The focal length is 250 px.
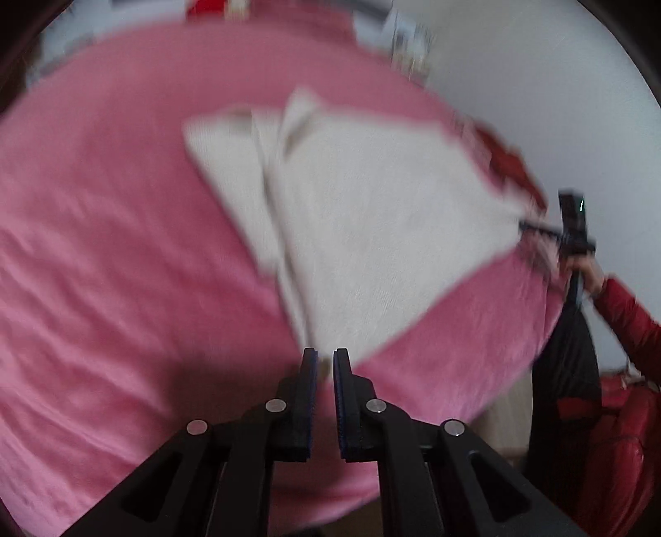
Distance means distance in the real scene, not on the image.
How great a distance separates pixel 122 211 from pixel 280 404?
0.174m

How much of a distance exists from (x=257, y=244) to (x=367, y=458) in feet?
0.502

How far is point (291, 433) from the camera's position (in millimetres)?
71

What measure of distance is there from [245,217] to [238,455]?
0.536ft

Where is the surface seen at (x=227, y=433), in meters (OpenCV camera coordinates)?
(-0.032, 0.048, 0.069)

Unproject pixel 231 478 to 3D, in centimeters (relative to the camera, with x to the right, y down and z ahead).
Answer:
(-2.4, 4.8, 4.7)

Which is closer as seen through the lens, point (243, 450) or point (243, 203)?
point (243, 450)

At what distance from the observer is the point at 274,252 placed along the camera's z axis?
18.0 cm

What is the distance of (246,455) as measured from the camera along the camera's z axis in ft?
0.185

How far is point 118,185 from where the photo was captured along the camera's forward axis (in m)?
0.140

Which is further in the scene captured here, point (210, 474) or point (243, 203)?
point (243, 203)

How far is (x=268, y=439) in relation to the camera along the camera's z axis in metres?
0.066

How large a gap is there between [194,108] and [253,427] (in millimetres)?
333

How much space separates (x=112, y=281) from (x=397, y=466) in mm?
175

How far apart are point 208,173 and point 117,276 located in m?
0.113

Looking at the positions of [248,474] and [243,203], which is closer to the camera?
[248,474]

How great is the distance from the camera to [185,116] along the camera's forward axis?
21.4 centimetres

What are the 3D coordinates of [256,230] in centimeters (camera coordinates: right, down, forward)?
(-5.1, -4.2, 18.0)

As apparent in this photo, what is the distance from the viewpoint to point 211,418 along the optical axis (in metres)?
0.119

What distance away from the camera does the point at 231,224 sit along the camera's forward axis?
182 mm

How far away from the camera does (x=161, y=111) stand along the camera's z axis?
0.200 metres
